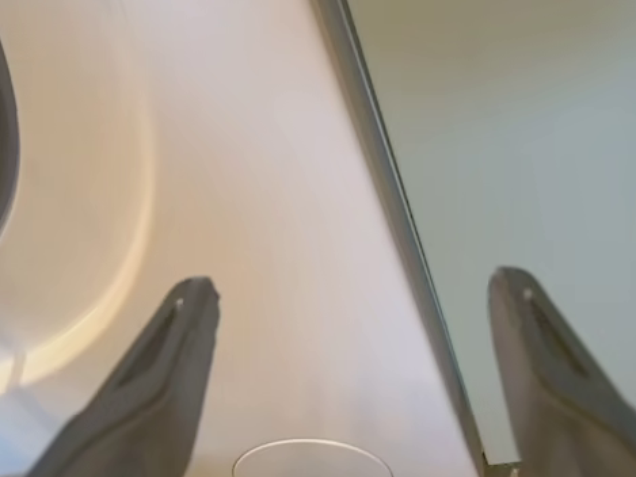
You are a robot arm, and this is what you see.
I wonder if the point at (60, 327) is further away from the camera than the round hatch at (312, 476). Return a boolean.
false
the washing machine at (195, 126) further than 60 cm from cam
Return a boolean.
false
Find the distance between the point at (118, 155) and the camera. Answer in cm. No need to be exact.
32 cm
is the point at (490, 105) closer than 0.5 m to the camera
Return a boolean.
true
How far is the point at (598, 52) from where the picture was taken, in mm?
248 mm
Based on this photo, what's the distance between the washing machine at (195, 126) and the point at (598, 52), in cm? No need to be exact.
17 cm
